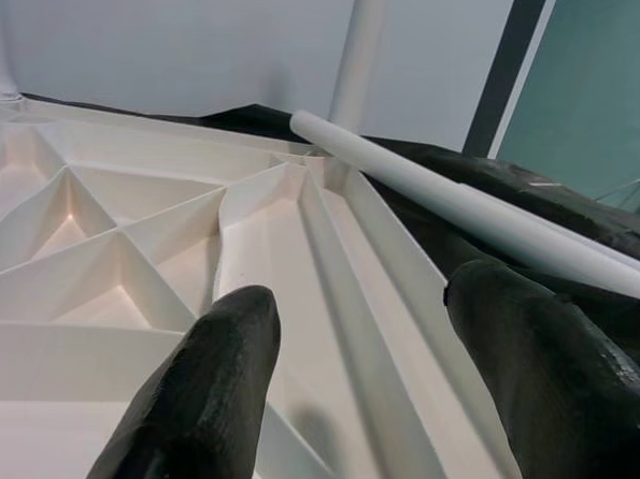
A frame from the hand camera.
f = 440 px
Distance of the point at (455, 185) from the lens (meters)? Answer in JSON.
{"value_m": 0.353}
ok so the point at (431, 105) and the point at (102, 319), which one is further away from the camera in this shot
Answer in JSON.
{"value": "point at (431, 105)"}
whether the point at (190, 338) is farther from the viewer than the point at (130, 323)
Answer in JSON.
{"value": false}
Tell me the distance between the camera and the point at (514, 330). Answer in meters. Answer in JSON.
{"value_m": 0.076}
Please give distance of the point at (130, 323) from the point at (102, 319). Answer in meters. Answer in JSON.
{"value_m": 0.011}
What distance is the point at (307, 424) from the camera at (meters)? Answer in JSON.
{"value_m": 0.142}
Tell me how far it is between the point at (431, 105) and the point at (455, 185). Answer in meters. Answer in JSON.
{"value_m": 0.515}
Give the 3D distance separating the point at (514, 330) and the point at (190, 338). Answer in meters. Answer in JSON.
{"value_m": 0.056}
